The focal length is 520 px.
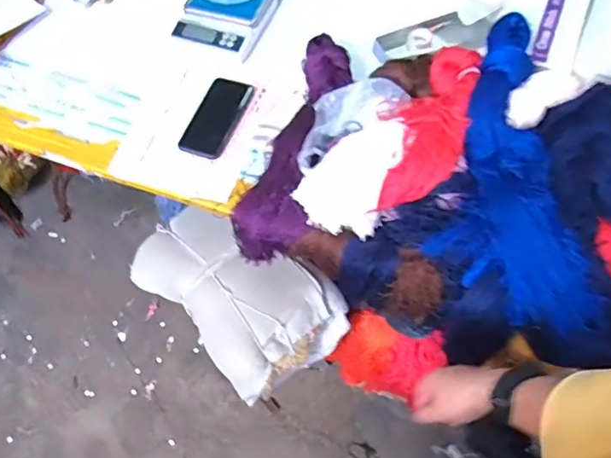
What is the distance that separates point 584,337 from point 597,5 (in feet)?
1.765

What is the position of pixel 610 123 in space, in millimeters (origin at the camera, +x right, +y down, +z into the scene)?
(378, -126, 733)

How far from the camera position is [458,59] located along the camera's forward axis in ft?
2.845

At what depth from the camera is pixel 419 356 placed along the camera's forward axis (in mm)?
1018

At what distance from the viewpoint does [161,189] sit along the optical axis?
0.838m

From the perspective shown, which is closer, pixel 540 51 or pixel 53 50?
pixel 540 51

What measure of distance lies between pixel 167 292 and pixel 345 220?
46.7cm

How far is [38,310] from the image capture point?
1.439m

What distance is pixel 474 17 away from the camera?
43.06 inches

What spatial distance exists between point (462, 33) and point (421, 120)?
388mm

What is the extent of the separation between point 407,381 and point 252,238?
458 millimetres

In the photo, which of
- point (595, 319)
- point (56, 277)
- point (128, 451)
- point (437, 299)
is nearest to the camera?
point (595, 319)

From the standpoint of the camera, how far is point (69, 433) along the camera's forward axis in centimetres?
124.8

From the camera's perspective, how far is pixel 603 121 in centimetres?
73.7

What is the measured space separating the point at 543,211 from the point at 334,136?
309mm

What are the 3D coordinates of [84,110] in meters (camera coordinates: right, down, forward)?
(-0.407, -0.214, 0.941)

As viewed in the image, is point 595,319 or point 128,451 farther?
point 128,451

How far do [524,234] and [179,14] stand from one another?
747 millimetres

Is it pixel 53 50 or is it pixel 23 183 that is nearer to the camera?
pixel 53 50

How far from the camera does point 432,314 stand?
76.9 centimetres

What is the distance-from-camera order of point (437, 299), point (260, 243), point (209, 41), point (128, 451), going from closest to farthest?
point (437, 299), point (260, 243), point (209, 41), point (128, 451)

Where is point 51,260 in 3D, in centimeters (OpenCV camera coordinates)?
(-80.1, 9.9, 154.3)

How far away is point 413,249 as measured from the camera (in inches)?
29.91
